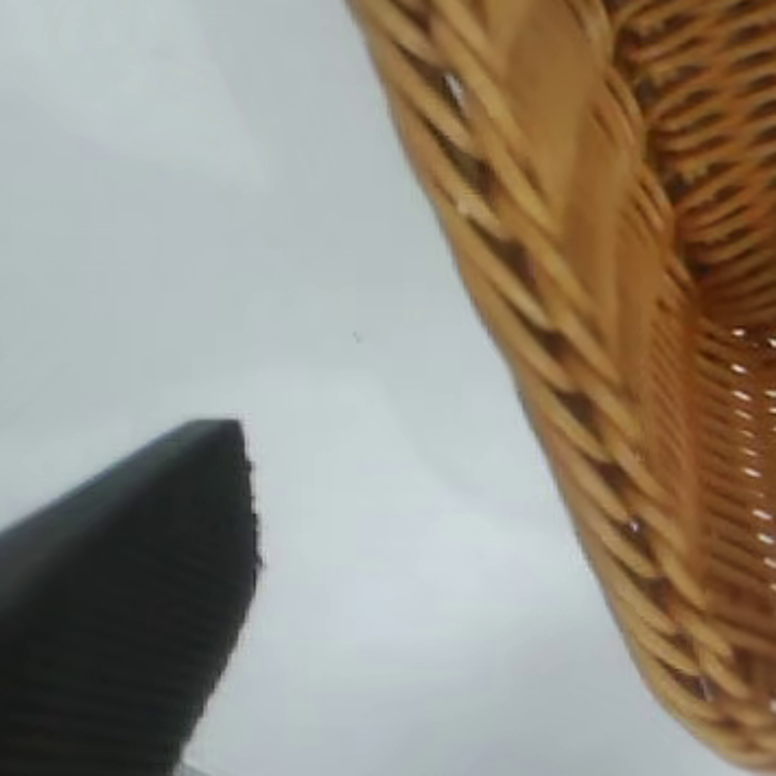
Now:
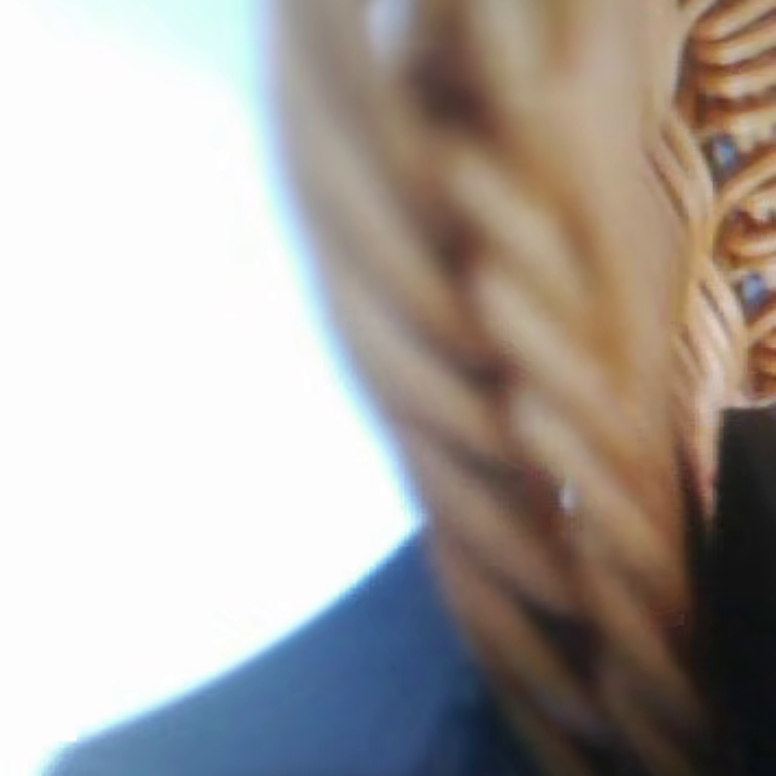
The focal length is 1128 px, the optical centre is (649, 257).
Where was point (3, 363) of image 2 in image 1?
[144, 170]
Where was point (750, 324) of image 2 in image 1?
[645, 114]
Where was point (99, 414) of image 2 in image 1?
[209, 206]
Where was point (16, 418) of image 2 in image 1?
[154, 210]
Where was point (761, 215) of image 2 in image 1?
[644, 31]
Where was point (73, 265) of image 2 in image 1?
[186, 99]
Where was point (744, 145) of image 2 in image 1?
out of view
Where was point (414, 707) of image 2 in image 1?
on the gripper
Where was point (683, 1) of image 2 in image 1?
out of view
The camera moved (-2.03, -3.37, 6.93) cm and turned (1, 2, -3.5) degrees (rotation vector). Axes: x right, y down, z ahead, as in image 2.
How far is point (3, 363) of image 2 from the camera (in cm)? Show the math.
Match in image 1: (144, 170)
Lens distortion: small
Without the rotation = (144, 170) rotated by (-1, -2, 3.5) degrees = (103, 156)
Parallax in y = 156 - 363 = -207 px
Pixels from centre = 156 - 257 = -101 px
Depth = (focal length * move down - pixels from centre * move ahead) / parallax = (1128 * (-3.37) - (-101) * 6.93) / (-207) = (-3801.36 - (-699.93)) / (-207) = -3101.43 / (-207) = 15.0 cm
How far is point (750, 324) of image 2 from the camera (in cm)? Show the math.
Match in image 1: (645, 114)
Lens distortion: small
Without the rotation = (645, 114) rotated by (-1, -2, 3.5) degrees = (614, 133)
Parallax in y = 133 - 324 = -191 px
Pixels from centre = 133 - 257 = -124 px
Depth = (focal length * move down - pixels from centre * move ahead) / parallax = (1128 * (-3.37) - (-124) * 6.93) / (-191) = (-3801.36 - (-859.32)) / (-191) = -2942.04 / (-191) = 15.4 cm
